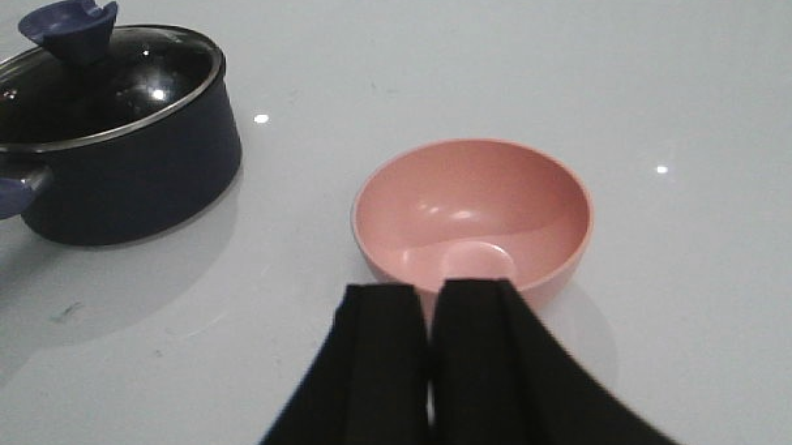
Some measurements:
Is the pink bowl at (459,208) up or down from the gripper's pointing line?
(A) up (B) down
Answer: B
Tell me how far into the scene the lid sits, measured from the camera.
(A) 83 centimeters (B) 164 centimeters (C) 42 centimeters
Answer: C
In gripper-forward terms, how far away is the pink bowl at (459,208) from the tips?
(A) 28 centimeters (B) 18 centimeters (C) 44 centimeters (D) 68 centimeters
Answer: A
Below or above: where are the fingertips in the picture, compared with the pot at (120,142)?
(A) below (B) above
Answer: A
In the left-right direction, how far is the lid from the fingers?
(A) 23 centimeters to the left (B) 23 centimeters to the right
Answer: A
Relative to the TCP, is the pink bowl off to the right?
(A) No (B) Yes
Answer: B
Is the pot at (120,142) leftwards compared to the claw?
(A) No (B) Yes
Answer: B
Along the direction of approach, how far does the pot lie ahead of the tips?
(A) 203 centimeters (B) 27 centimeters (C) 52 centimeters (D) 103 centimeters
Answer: B
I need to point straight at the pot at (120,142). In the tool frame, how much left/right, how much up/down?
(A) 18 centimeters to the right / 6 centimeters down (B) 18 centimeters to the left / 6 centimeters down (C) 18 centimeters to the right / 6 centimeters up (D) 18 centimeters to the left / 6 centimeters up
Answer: B
